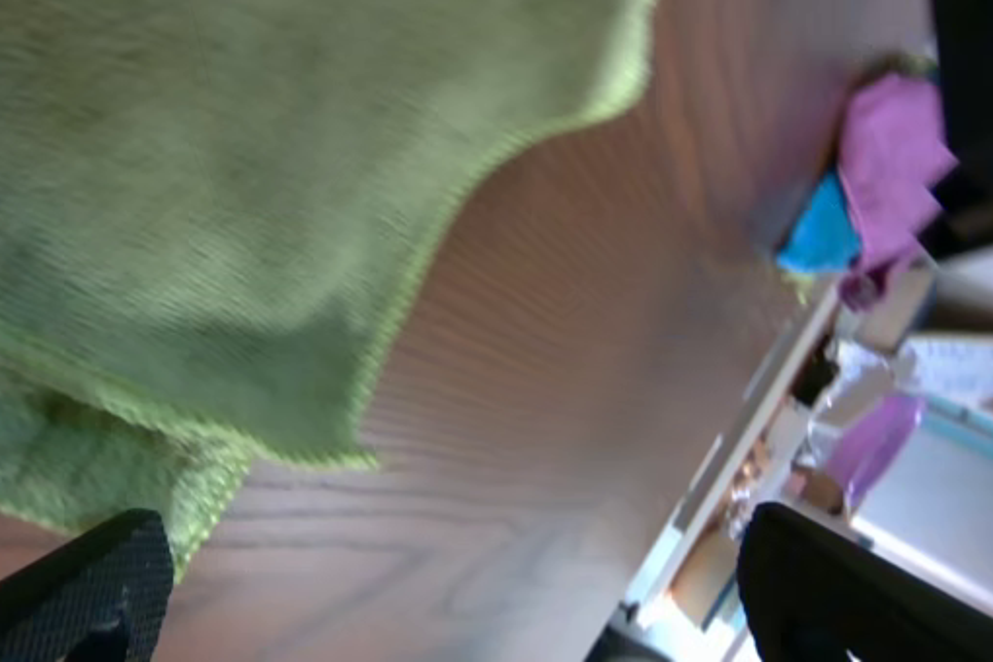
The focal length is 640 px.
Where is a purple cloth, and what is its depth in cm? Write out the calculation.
Pixel: (869, 446)
Edge pixels: (840, 484), (906, 395)
Size in the image = sqrt((906 - 840)**2 + (484 - 395)**2) = 111 px
True size ~ 26.5 cm
Depth = focal length * true size / size in the image = 640 * 26.5 / 111 = 152.8 cm
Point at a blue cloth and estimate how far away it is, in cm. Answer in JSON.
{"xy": [820, 250], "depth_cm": 52.3}
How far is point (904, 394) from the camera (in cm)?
150.3
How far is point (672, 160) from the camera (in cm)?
25.7
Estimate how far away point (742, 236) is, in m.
0.401
